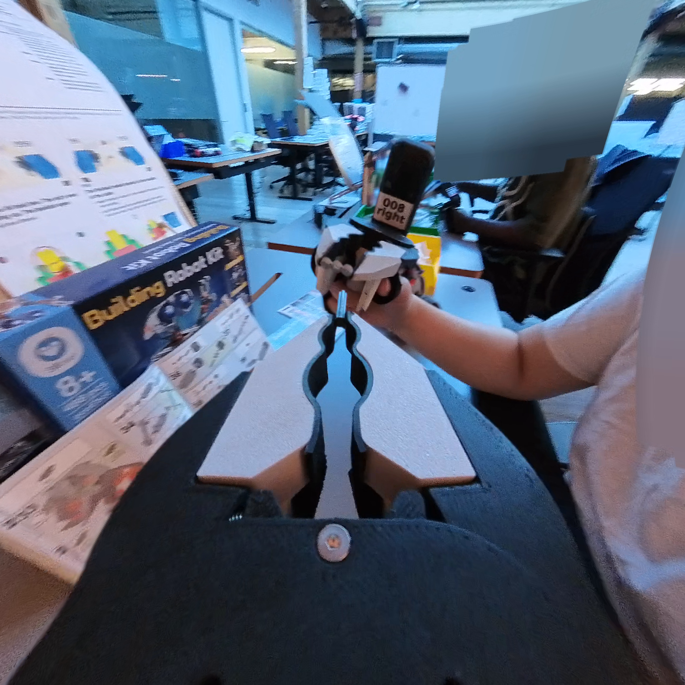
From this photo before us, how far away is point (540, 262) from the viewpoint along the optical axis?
1060 mm

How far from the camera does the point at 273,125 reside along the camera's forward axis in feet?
14.710

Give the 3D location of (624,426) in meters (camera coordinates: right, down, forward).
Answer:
(0.293, 0.087, 0.298)

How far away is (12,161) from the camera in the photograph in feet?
1.008

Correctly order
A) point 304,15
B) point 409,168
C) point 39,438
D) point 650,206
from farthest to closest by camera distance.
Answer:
point 304,15
point 650,206
point 39,438
point 409,168

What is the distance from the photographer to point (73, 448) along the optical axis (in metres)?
0.280

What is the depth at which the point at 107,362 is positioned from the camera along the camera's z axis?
0.303 meters

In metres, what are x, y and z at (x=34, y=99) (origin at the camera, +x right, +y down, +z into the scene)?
(-0.355, -0.280, 0.332)

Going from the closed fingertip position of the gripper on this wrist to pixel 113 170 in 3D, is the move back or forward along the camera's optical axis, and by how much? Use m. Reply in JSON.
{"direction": "forward", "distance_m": 0.248}

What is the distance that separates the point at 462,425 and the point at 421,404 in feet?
0.039

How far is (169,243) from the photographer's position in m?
0.377

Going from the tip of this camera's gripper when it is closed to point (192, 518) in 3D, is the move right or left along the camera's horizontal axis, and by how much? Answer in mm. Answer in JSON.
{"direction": "left", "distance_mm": 29}

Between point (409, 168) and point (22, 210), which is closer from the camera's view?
point (409, 168)

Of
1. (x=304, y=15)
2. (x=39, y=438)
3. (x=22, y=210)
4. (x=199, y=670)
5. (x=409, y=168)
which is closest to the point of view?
(x=199, y=670)

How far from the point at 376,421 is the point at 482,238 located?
4.030ft

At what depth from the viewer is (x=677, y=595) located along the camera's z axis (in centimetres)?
22.7

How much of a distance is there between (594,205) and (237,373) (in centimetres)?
148.3

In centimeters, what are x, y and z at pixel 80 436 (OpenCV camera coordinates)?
(-25.8, 9.3, 28.3)

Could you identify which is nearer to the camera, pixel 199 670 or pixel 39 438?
pixel 199 670

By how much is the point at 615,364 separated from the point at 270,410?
1.320 feet

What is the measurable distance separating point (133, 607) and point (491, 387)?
0.470 metres

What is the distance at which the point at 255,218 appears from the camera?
11.142ft

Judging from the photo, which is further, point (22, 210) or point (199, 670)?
point (22, 210)

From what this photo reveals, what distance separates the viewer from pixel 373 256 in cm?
21.5

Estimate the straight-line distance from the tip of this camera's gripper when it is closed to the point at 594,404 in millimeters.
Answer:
367

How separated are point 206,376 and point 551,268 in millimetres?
1335

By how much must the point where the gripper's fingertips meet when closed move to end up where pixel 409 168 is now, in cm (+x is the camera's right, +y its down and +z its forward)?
(6.6, -15.5, 12.6)
